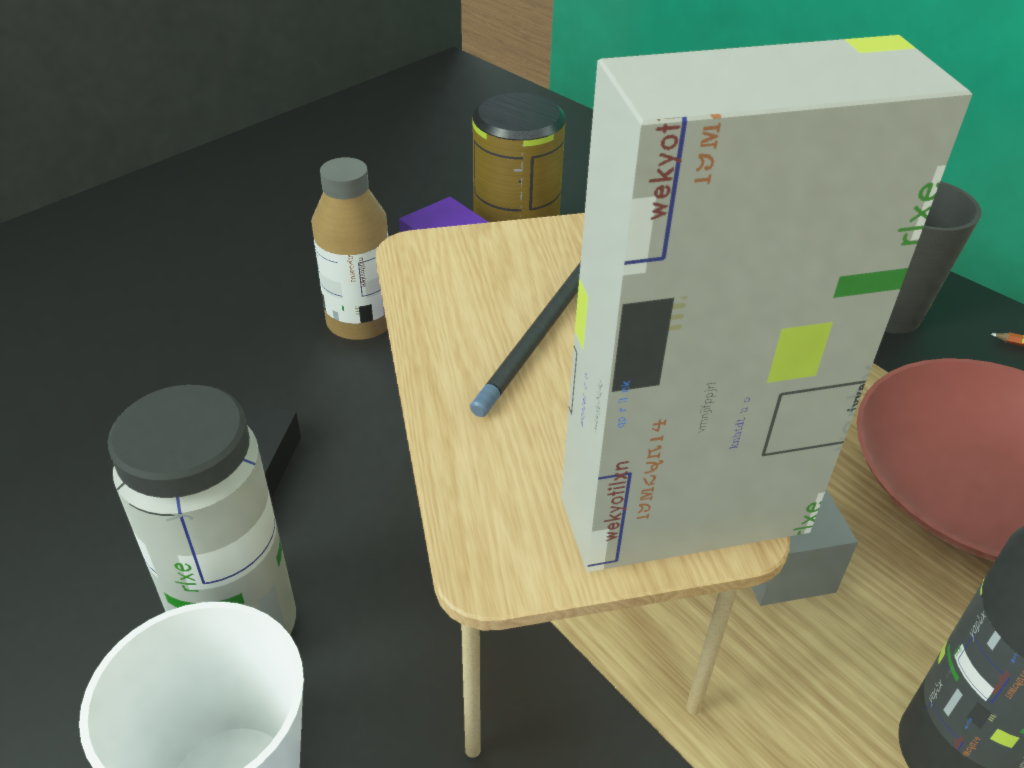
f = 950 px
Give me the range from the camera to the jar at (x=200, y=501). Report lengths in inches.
15.5 inches

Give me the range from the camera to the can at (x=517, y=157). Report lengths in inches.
26.0 inches

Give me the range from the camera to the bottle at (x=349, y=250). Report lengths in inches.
24.6 inches

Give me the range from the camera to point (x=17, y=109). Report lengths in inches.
29.1 inches

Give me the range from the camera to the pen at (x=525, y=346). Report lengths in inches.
17.1 inches

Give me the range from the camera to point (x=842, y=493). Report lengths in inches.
22.7 inches

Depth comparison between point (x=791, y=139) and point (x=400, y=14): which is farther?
point (x=400, y=14)

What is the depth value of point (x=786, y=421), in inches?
12.5 inches

